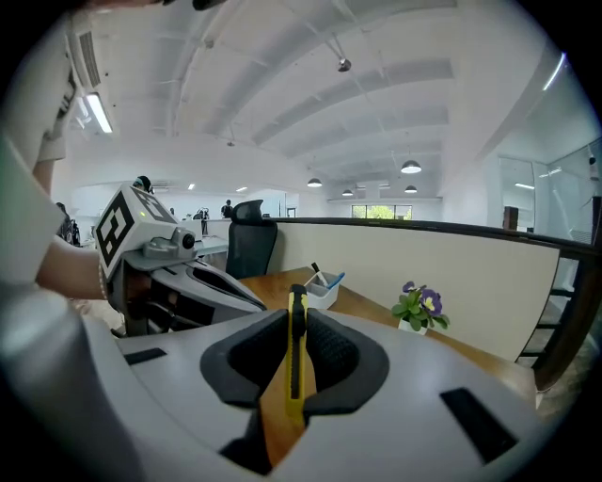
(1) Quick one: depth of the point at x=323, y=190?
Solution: 5.76 m
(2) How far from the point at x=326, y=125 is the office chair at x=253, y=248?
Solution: 3.98 m
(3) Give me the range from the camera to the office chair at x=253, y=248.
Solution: 0.95 m
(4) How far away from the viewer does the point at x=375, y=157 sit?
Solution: 4.25 m
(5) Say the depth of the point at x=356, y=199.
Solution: 5.37 m
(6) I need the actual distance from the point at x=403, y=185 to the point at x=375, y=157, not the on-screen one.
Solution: 1.68 m
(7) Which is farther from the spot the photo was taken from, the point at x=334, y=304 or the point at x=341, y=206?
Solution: the point at x=341, y=206
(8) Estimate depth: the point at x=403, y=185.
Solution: 4.67 m
